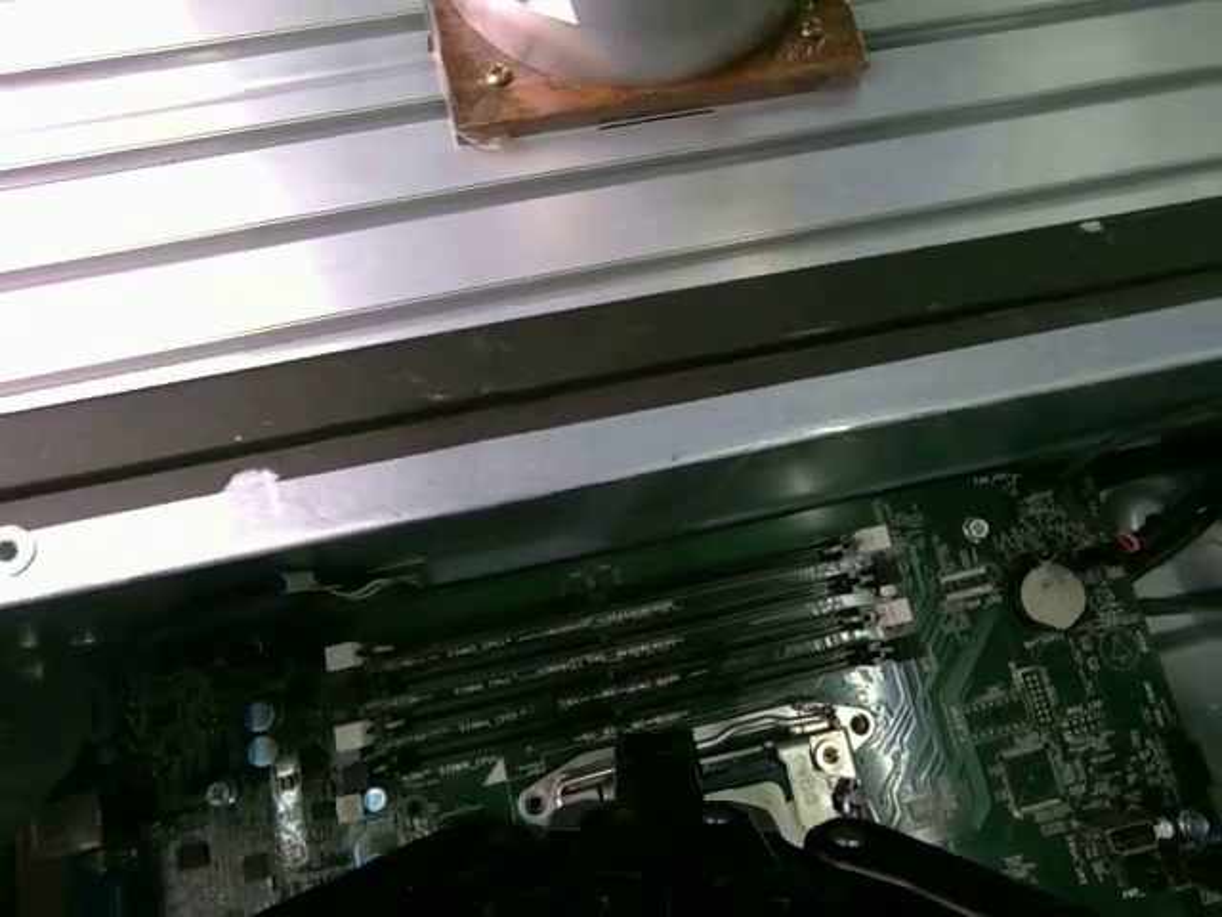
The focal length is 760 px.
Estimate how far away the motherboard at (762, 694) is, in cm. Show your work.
True size ~ 30.6 cm
Edges: (117, 696), (1169, 694)
Size in pixels = sqrt((1169 - 117)**2 + (696 - 694)**2) = 1052 px
Distance = focal length * true size / size in pixels = 760 * 30.6 / 1052 = 22.1 cm
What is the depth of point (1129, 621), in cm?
22.9
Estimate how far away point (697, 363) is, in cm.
7.9
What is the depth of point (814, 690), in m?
0.218
